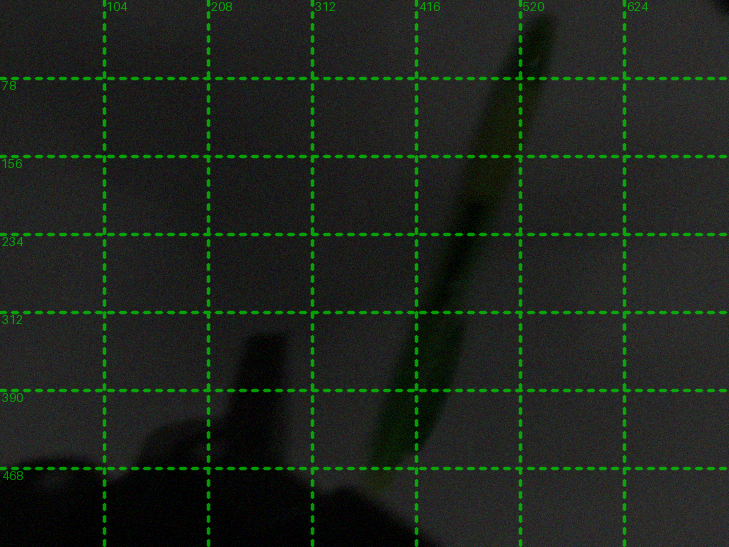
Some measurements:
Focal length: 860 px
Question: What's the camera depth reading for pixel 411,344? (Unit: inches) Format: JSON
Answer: {"value_in": 9.1}

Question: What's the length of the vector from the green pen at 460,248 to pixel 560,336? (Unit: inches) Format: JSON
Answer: {"value_in": 1.6}

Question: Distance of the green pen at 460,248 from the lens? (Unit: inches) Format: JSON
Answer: {"value_in": 8.9}

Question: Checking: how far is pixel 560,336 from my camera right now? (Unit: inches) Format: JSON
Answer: {"value_in": 9.4}

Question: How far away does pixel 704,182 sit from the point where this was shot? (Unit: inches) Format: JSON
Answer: {"value_in": 9.1}

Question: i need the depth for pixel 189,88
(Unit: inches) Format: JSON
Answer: {"value_in": 8.4}

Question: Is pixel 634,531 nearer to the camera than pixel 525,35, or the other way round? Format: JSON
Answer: {"value": "pixel 525,35"}

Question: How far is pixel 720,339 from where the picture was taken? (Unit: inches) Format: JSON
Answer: {"value_in": 9.6}

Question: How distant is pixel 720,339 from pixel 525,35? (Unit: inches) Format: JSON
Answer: {"value_in": 4.0}

